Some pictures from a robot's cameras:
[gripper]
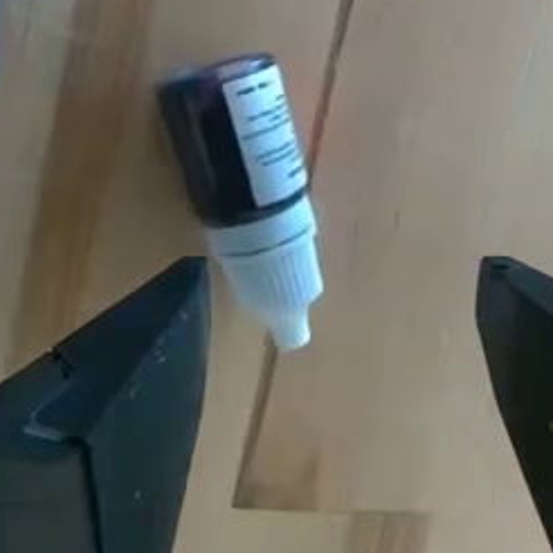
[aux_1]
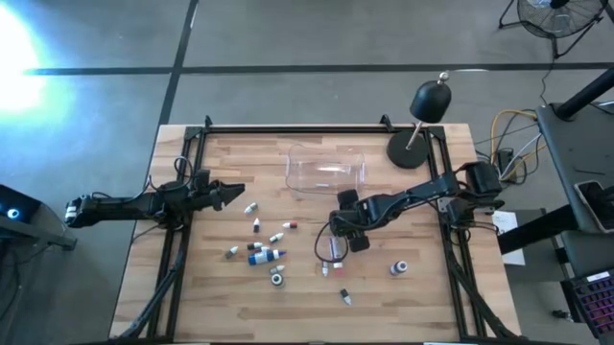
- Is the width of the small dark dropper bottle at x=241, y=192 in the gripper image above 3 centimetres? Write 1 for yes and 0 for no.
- 0
